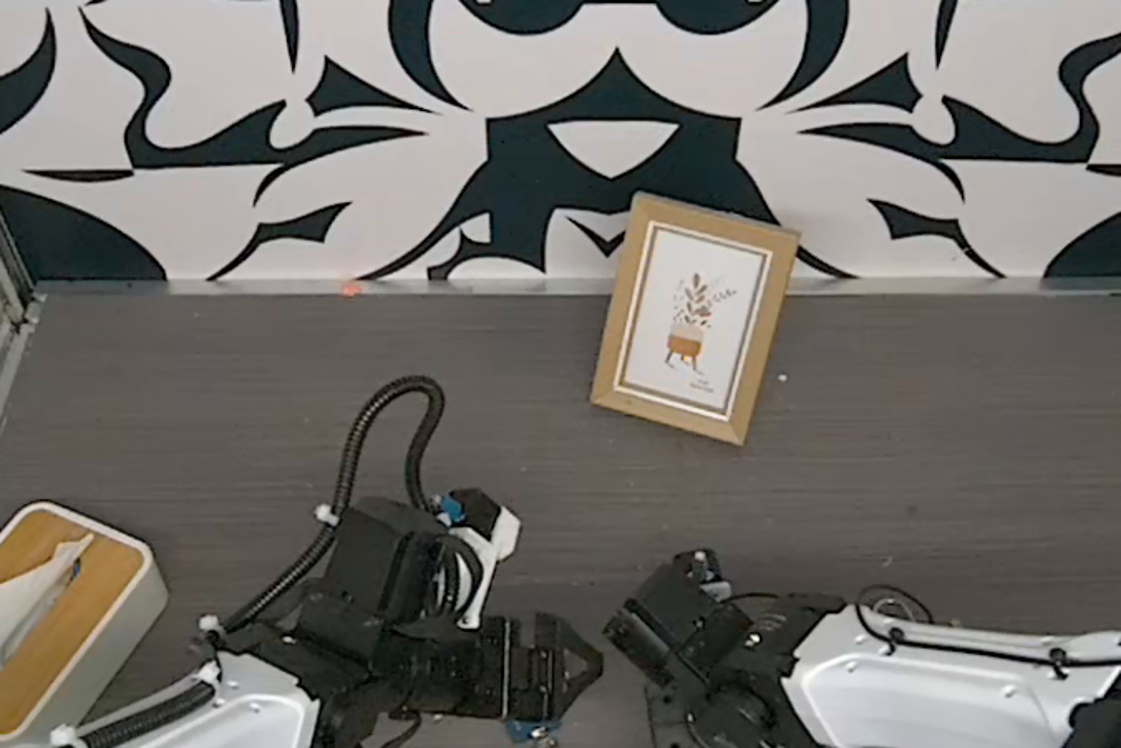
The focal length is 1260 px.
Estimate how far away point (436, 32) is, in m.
1.075
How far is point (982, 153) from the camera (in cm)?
117.7
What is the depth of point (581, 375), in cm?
113.9
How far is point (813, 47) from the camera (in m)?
1.089
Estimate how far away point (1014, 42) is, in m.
1.085
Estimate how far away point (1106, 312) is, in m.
1.267
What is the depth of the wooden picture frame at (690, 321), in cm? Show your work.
Edge pixels: (663, 428), (717, 214)
Real size ≈ 19.4 cm
Size in the image = √((717 - 663)² + (428 - 214)²) = 221 px
Depth = focal length · real size / size in the image = 1260 · 19.4 / 221 = 110.6 cm
